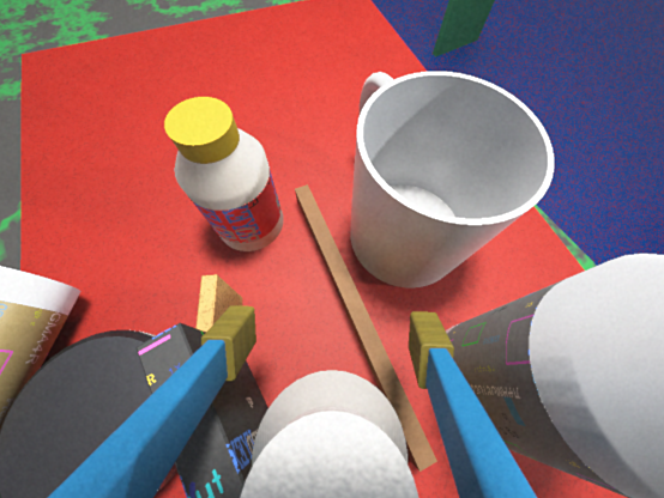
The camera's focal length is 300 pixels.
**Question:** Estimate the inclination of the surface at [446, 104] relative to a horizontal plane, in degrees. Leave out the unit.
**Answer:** 89

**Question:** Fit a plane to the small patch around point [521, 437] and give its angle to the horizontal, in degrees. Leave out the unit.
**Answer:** 90

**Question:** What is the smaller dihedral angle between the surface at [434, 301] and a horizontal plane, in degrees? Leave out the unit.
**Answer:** 0

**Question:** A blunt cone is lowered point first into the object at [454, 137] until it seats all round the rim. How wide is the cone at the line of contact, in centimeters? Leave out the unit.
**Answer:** 9

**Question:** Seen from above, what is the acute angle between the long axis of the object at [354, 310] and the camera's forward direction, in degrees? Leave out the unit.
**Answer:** 23

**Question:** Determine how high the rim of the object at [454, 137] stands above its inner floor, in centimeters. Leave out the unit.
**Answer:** 10

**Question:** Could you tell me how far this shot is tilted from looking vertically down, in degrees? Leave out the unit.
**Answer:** 22

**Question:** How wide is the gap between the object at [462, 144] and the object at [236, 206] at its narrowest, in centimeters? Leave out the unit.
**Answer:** 5

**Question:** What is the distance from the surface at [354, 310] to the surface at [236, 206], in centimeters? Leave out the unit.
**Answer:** 9

